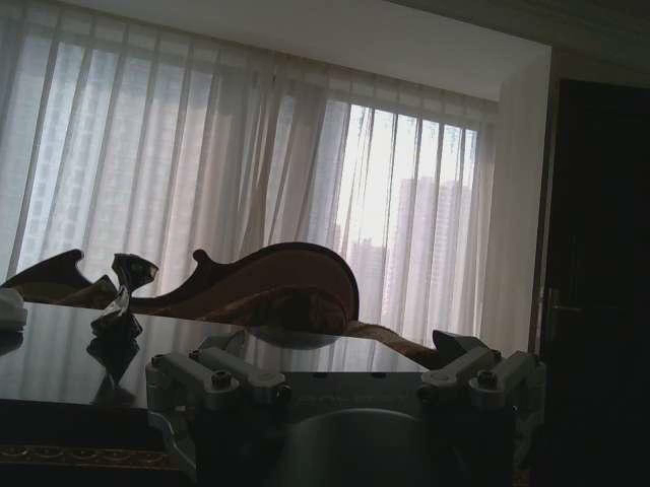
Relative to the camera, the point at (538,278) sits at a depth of 6.2 feet.
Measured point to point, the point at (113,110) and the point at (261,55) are 3.4 feet apart.
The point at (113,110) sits 8.1 feet from the camera.
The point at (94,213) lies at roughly 7.9 feet from the camera.
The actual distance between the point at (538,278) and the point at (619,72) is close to 4.1 feet.
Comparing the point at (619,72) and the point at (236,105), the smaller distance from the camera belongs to the point at (619,72).
